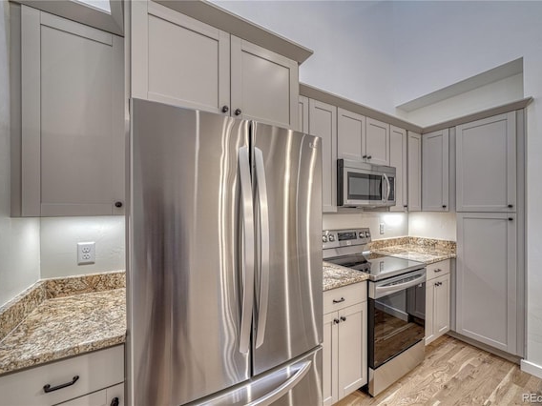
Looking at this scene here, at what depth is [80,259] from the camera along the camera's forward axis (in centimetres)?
147

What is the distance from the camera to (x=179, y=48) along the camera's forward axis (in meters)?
1.17

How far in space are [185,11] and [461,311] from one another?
3393 millimetres

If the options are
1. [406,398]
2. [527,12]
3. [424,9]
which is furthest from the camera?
[424,9]

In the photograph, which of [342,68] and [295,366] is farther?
[342,68]

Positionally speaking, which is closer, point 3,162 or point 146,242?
point 146,242

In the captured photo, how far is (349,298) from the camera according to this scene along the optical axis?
1683 millimetres

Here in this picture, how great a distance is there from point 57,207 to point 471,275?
11.1 ft

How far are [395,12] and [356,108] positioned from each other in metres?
2.05

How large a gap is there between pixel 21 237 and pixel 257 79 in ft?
4.67

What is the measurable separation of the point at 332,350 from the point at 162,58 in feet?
6.25

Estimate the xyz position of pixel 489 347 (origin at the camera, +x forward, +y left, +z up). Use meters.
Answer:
(2.32, -2.14, -1.41)

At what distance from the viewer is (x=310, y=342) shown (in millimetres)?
1303

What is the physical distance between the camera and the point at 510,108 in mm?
2139

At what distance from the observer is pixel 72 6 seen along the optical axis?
1.18 meters

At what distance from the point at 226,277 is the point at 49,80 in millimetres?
1273

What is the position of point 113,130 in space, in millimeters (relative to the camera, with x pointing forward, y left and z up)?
(1319, 828, 385)

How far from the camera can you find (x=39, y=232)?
4.61 feet

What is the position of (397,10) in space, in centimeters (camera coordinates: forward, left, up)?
(312, -165, 249)

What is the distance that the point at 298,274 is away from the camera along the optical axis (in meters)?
1.24

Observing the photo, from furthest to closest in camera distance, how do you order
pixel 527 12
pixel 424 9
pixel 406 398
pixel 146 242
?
pixel 424 9, pixel 527 12, pixel 406 398, pixel 146 242

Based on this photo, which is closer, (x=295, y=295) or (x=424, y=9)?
(x=295, y=295)

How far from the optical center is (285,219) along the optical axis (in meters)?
1.20
